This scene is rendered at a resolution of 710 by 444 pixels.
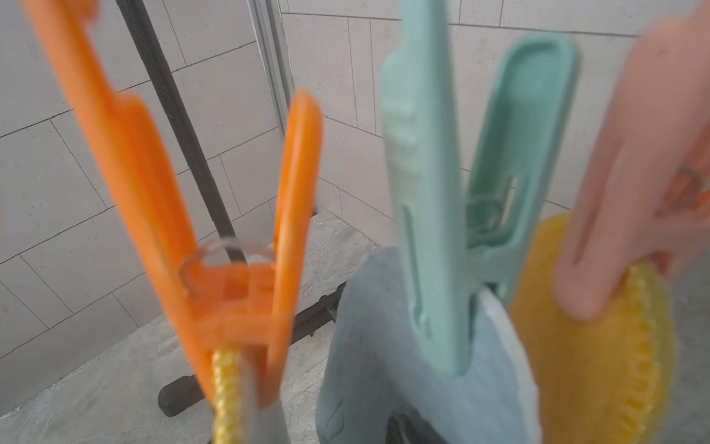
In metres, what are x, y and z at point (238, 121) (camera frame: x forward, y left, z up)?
(0.571, 0.202, 0.159)

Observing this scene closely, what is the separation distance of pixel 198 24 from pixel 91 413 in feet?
1.747

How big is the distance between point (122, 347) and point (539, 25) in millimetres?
639

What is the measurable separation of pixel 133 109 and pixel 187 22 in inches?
20.91

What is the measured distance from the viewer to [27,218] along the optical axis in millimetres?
419

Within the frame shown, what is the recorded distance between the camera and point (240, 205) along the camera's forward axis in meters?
0.636

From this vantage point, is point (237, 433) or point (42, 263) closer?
point (237, 433)

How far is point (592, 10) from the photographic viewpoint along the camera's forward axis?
261 mm

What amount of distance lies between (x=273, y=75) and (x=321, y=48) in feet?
0.380

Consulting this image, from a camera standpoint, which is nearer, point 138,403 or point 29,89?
point 29,89

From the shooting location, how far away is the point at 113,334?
1.833 ft

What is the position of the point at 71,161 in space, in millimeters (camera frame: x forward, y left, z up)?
(432, 395, 79)

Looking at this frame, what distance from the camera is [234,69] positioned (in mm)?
534

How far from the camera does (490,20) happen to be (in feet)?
1.025

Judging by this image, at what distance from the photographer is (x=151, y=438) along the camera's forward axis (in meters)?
0.399

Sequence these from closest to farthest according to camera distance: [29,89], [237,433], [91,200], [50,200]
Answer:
[237,433]
[29,89]
[50,200]
[91,200]

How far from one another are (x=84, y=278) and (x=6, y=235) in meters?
0.116

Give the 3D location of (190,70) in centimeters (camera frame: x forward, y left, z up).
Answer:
(49.3, 24.9, 21.2)

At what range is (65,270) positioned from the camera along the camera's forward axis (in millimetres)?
472

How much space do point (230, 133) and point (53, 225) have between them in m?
0.290

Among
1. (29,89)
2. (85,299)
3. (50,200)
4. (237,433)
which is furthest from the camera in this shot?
(85,299)

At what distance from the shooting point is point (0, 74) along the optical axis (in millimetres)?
357
